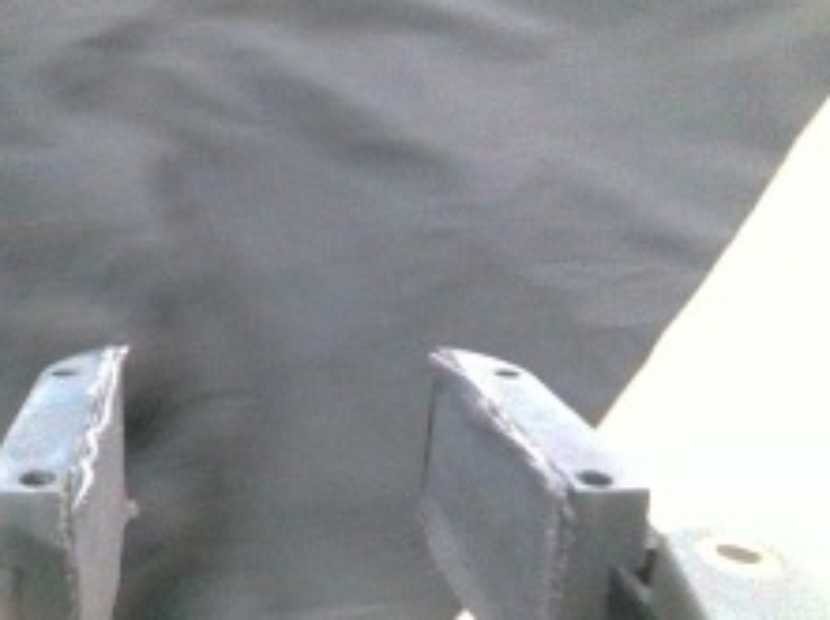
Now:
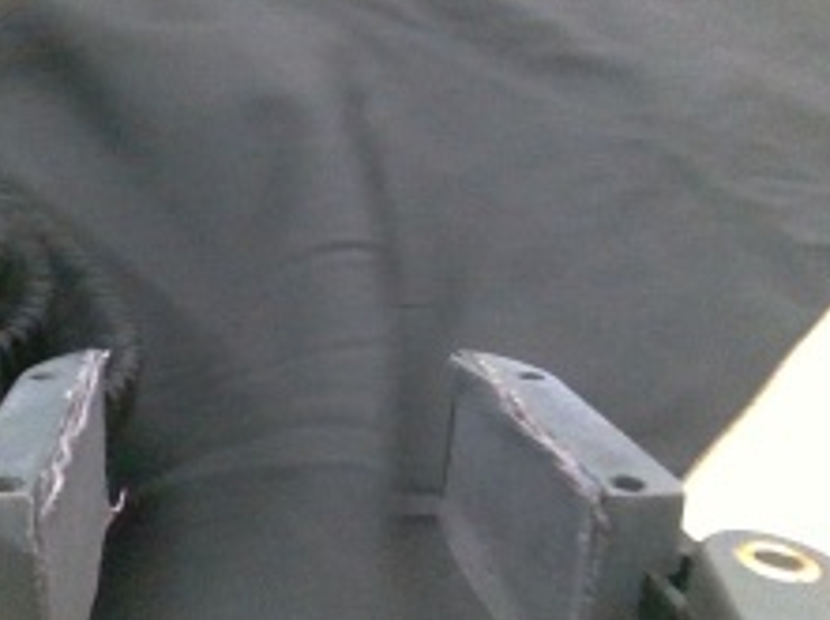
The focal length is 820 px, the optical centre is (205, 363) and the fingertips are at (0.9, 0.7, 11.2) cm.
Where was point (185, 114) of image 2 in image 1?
[31, 227]
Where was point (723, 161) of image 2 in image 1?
[528, 247]
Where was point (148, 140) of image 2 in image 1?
[1, 247]
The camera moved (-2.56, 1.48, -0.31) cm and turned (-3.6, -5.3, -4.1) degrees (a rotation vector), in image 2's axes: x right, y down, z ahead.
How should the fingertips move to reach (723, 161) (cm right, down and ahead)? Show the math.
Same point in image 1: (528, 247)
Lens distortion: small
With the camera's turn undone = (528, 247) rotated by (3.6, 5.3, 4.1) degrees = (633, 215)
Disparity in x = 633 - 723 = -90 px
Pixels from centre = 633 - 205 = 428 px
Depth = (focal length · move right - pixels from centre · move ahead) / disparity = (820 · (-2.56) - 428 · (-0.31)) / (-90) = (-2099.2 - (-132.68)) / (-90) = -1966.52 / (-90) = 21.9 cm
Right of the camera ≈ 14.0 cm
Down from the camera ≈ -5.4 cm
From the fingertips = (right, down, depth) - fingertips = (14.0, -5.4, 21.9) - (0.9, 0.7, 11.2) = (13.1, -6.1, 10.7) cm
Between the fingers? no
